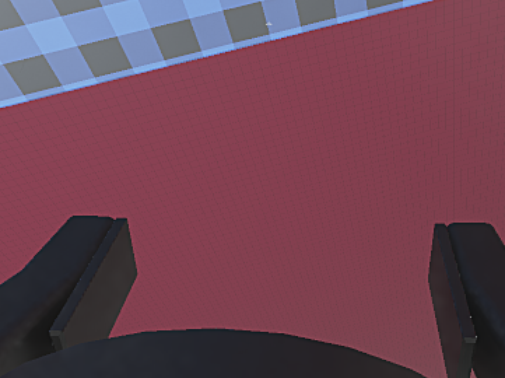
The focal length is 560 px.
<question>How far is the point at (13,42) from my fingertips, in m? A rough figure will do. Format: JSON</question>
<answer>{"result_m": 0.19}</answer>
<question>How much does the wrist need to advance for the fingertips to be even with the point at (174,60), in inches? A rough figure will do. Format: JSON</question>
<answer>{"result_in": 6}</answer>
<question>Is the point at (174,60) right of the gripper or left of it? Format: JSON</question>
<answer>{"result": "left"}</answer>
